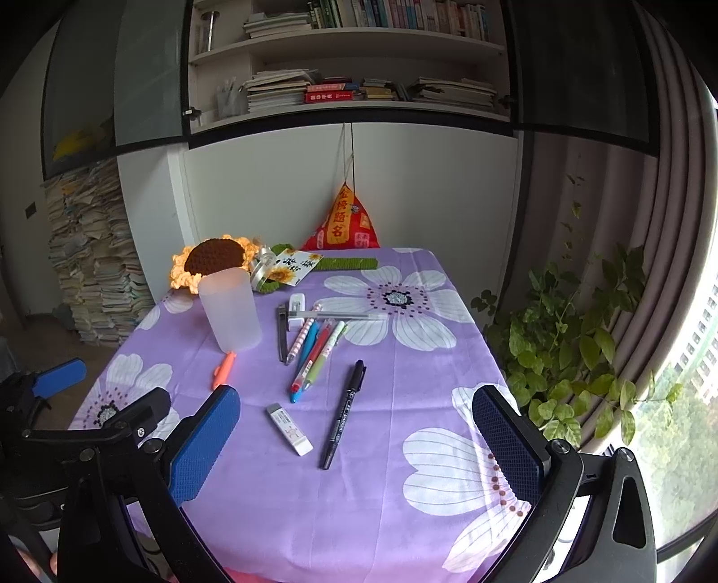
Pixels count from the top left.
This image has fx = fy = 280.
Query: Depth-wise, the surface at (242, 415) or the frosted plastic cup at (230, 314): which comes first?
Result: The surface at (242, 415).
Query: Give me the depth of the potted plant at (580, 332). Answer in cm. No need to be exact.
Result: Roughly 47 cm.
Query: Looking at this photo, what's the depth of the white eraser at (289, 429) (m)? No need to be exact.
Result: Roughly 0.24 m.
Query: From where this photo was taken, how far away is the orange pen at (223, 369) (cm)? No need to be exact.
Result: Roughly 31 cm.
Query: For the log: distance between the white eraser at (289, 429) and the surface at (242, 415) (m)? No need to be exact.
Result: Roughly 0.06 m.
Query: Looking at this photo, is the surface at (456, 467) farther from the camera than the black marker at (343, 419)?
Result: No.
